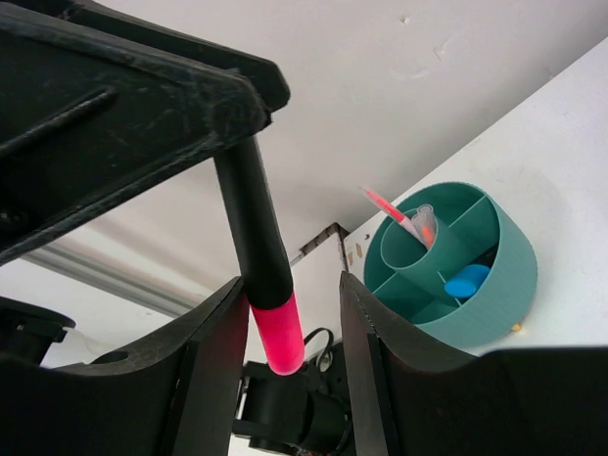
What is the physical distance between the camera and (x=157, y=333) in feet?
0.295

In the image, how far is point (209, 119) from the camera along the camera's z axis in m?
0.094

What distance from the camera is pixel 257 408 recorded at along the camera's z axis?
0.362 m

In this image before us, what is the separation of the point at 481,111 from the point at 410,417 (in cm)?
55.2

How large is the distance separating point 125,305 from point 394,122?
68.2 cm

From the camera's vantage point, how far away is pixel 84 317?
2.864 feet

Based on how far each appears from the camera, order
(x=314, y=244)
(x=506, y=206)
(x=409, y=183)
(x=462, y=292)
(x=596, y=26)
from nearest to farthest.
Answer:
(x=462, y=292) < (x=506, y=206) < (x=596, y=26) < (x=409, y=183) < (x=314, y=244)

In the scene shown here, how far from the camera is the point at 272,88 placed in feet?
0.390

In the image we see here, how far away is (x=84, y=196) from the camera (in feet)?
0.335

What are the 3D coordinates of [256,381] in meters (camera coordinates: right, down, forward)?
(-0.047, 0.149, 0.374)

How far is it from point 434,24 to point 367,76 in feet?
0.308

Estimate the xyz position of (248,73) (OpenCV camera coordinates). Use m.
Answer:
(-0.017, -0.047, 0.117)

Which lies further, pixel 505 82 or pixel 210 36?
pixel 505 82

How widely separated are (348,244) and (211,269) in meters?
0.278

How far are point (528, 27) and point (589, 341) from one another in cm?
36.1

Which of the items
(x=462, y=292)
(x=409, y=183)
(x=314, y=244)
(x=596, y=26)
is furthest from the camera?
(x=314, y=244)

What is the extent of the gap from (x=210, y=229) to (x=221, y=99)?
588 millimetres

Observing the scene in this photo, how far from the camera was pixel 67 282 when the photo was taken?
2.504ft

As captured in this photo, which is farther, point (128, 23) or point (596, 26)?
point (596, 26)

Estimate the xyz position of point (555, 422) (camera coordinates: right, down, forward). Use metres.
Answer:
(0.020, 0.015, 0.029)

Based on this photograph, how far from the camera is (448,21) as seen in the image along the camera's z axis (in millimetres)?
446

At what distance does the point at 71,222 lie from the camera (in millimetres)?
105

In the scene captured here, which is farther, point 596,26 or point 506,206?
point 596,26
